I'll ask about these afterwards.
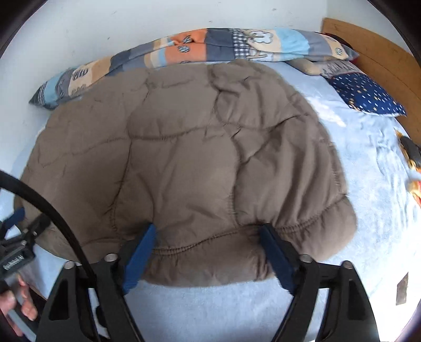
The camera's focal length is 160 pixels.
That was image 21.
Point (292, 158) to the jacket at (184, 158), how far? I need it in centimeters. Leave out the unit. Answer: 8
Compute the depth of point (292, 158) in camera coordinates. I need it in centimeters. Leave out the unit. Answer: 11
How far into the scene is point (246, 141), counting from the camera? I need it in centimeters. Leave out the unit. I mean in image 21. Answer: 12
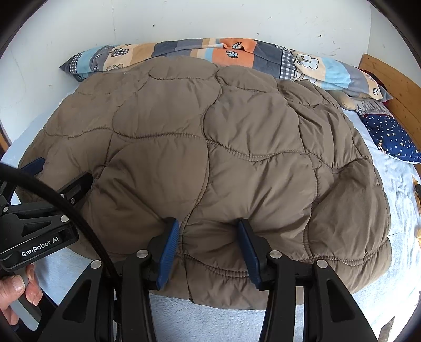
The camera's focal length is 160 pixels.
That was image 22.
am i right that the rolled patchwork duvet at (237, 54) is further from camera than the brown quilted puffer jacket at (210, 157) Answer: Yes
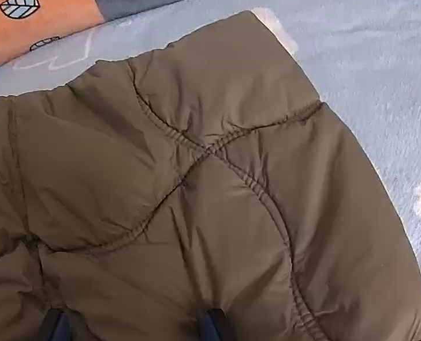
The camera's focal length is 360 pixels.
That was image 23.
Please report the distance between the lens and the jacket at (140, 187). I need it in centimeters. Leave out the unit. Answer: 13
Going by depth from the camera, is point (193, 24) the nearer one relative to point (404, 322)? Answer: No
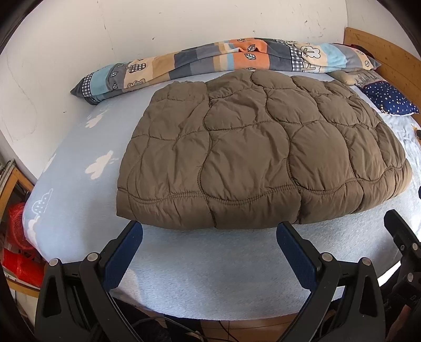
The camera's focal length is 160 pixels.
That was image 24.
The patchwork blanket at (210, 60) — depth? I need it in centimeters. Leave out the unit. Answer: 61
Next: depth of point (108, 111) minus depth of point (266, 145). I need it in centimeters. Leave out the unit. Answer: 42
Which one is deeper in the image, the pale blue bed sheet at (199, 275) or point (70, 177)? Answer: point (70, 177)
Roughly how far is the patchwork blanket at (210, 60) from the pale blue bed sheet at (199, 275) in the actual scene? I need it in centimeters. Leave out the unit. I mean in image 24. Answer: 79
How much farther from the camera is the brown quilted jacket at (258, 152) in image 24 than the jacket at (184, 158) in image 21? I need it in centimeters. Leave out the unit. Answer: 6
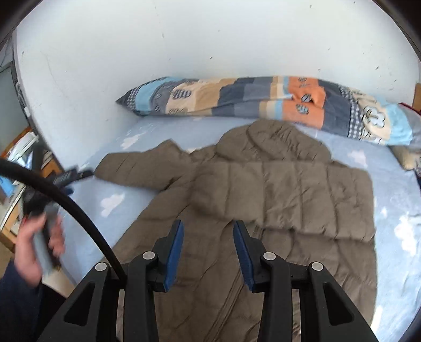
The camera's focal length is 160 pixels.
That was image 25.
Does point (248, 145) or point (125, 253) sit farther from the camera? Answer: point (248, 145)
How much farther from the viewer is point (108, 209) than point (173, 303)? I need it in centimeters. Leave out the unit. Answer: 22
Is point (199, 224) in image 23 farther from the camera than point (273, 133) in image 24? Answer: No
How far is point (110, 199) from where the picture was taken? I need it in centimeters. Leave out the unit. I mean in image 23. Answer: 12
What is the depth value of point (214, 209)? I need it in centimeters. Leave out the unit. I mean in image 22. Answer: 11
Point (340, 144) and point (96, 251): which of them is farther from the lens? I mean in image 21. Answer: point (340, 144)
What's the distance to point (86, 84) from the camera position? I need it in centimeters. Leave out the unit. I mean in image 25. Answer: 61
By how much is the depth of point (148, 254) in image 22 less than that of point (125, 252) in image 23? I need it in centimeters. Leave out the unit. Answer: 5
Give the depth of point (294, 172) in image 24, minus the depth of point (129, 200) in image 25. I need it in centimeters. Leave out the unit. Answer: -27
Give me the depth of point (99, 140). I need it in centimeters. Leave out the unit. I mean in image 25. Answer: 76
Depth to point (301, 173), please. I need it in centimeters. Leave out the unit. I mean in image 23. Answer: 13
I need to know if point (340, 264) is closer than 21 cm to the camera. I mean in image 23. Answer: Yes
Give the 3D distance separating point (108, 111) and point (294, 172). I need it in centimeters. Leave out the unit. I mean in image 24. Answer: 77
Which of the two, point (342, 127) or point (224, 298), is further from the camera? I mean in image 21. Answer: point (342, 127)
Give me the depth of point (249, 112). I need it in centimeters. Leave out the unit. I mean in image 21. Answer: 14
